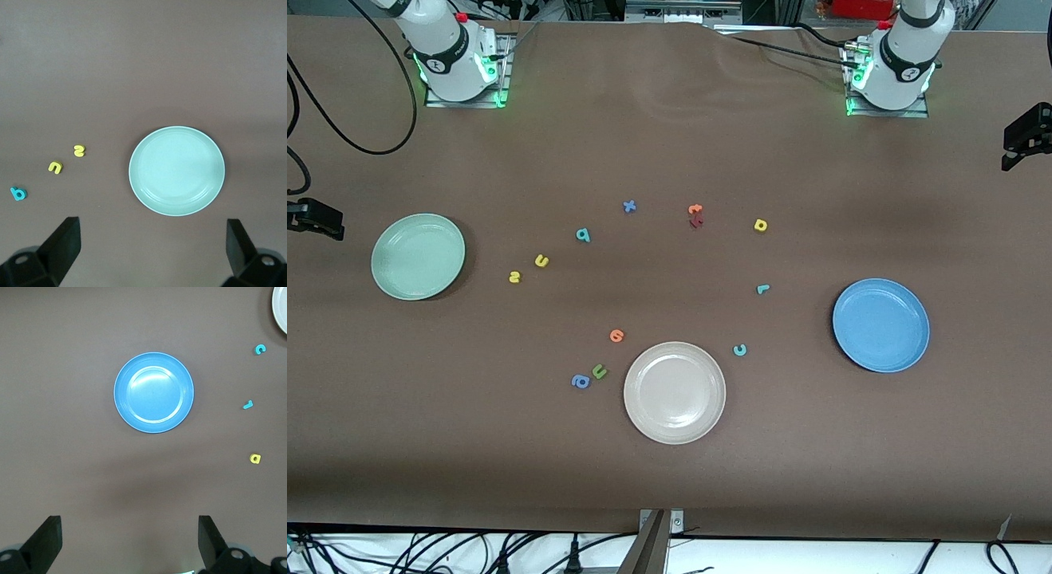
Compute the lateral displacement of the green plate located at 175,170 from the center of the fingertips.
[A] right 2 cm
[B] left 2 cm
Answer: [A]
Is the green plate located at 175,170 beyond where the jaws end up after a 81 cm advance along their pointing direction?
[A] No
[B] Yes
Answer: [A]
